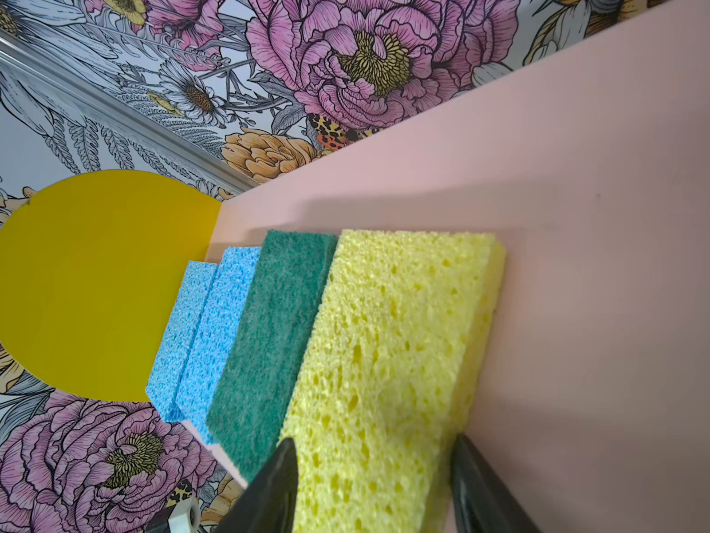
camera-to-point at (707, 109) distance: 0.076 meters
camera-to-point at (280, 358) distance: 0.147 meters
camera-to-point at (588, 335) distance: 0.079 meters
